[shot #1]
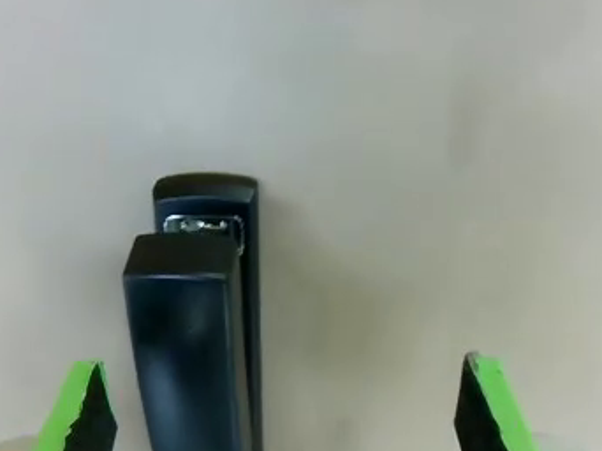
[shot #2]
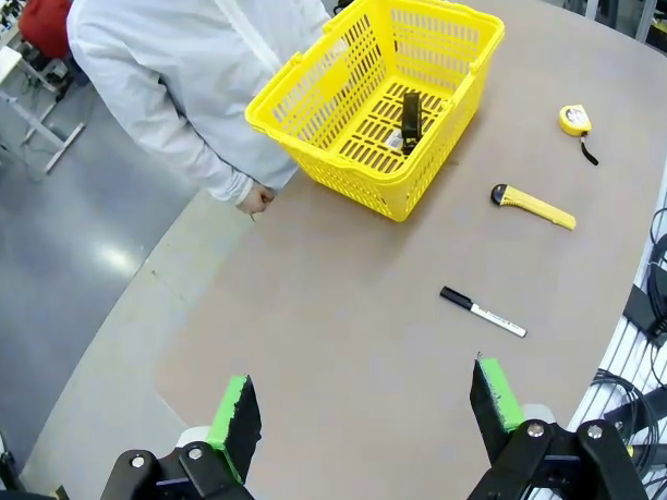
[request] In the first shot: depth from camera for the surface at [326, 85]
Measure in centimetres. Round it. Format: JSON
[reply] {"answer_cm": 19}
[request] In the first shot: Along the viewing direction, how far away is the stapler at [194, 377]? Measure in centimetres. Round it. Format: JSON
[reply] {"answer_cm": 16}
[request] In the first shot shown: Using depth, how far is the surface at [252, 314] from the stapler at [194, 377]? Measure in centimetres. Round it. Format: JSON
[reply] {"answer_cm": 4}
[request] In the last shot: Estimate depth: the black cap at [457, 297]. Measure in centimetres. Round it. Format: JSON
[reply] {"answer_cm": 54}
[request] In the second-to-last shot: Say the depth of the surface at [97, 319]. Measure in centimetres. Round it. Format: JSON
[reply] {"answer_cm": 22}
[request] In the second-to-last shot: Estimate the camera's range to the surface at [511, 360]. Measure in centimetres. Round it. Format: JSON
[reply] {"answer_cm": 22}
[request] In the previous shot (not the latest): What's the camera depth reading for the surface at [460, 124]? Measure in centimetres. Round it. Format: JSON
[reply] {"answer_cm": 19}
